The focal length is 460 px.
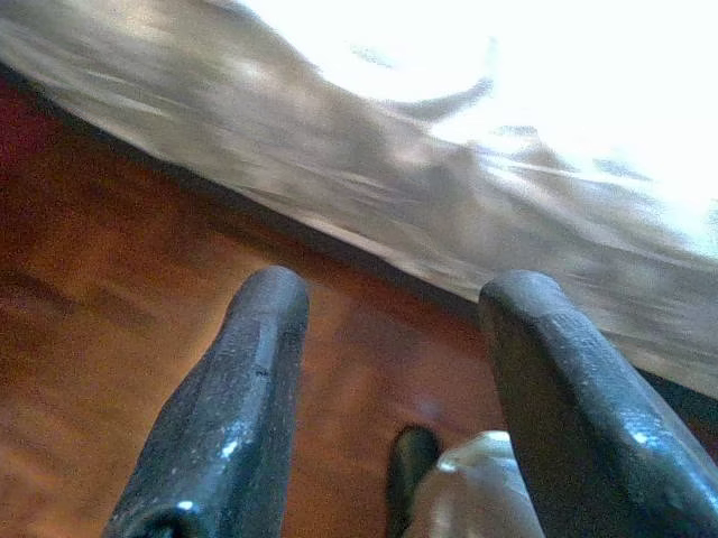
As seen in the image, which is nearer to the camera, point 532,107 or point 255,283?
point 255,283

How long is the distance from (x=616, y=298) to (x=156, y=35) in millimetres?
408

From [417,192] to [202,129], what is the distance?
0.214 m

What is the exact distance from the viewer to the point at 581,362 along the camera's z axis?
0.065 m

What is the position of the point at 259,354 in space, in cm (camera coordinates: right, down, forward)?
(-1.4, 1.3, 6.7)

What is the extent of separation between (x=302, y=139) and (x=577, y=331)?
0.315 m

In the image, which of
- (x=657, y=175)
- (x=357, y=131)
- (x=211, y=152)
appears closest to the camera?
(x=657, y=175)

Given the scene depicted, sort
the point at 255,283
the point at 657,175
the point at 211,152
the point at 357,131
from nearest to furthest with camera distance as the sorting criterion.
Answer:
the point at 255,283 → the point at 657,175 → the point at 357,131 → the point at 211,152

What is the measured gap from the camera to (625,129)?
28.0cm

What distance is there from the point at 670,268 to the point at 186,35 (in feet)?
1.228

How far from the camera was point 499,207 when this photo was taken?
31.5 centimetres

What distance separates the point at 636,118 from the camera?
0.279 metres

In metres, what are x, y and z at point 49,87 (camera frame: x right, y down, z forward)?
(-0.341, -0.202, 0.502)

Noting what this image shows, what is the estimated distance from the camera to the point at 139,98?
412 millimetres

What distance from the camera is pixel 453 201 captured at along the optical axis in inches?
12.93

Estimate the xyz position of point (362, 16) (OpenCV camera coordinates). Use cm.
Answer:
(0.5, -17.5, 31.0)

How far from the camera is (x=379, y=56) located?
30.9 cm

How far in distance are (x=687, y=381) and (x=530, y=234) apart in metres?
0.248

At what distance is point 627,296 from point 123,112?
19.22 inches

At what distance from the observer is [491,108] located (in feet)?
0.972

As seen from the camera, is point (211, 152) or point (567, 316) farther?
point (211, 152)

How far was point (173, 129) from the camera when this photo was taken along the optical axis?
0.440 m

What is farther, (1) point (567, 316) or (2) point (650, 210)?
(2) point (650, 210)
